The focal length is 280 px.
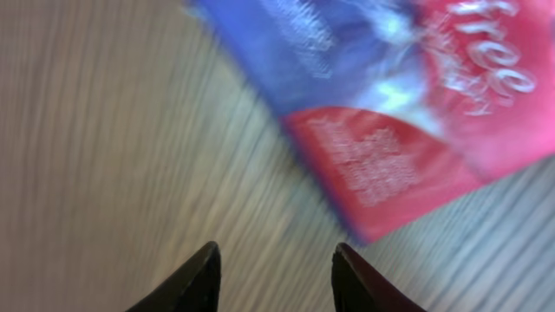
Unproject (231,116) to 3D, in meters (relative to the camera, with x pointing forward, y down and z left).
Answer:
(0.163, -0.022, 0.025)

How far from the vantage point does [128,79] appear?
16.8 cm

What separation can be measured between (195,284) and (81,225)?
0.178 meters

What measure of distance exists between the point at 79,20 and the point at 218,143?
109 millimetres

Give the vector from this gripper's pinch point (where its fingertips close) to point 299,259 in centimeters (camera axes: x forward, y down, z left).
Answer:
(8.3, 3.2, -1.6)

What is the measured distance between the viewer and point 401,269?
16.9cm

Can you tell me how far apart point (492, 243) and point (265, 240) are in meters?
0.130

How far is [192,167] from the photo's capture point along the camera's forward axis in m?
0.175

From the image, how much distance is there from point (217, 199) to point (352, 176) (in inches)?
3.70

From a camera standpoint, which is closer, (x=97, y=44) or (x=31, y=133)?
(x=97, y=44)

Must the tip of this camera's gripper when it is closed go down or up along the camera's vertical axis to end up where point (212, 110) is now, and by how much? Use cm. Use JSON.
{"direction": "up", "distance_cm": 6.1}

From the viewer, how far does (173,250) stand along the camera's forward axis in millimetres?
192

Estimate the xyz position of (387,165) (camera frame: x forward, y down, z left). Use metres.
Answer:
(0.112, 0.004, -0.045)

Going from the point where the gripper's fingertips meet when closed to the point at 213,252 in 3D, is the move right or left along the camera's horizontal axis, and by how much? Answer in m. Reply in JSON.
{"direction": "left", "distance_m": 0.019}

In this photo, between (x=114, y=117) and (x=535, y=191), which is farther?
(x=114, y=117)

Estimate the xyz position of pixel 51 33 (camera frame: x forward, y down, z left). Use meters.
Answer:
(0.169, -0.074, 0.136)

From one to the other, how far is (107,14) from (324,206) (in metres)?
0.168

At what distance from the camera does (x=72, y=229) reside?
202mm

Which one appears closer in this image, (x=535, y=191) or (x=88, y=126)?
(x=535, y=191)

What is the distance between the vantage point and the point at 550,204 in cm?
14.6

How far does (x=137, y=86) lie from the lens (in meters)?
0.168

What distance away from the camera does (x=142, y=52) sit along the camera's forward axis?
0.162 m

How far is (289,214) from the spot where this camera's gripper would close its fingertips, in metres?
0.077

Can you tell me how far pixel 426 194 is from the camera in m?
0.113

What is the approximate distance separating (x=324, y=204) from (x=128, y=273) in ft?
0.497
